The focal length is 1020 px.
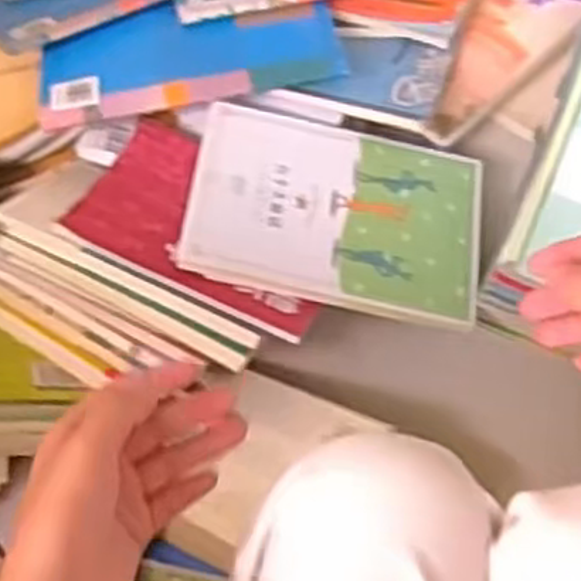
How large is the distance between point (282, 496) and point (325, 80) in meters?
0.493

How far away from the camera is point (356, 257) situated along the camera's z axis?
0.810 meters

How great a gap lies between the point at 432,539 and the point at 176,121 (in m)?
0.572

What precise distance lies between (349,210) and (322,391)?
0.151 metres

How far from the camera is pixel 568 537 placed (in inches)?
16.12

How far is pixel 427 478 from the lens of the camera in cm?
42.8

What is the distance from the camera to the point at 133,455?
1.563 feet

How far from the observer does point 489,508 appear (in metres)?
0.452

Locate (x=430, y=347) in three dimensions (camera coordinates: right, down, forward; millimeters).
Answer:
(112, 46, 809)

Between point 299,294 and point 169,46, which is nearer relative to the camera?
point 299,294

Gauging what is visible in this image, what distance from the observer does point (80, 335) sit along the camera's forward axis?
81.8 cm

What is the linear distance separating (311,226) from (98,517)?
1.425ft

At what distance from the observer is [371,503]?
42.9 centimetres

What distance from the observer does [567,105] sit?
0.796 m

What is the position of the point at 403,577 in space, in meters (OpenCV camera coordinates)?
(0.046, 0.117, 0.410)

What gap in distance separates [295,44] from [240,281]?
25.0cm

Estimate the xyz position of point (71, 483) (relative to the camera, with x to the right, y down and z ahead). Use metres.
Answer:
(-0.088, 0.079, 0.420)

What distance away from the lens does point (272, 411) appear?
798mm

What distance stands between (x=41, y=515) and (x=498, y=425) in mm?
481
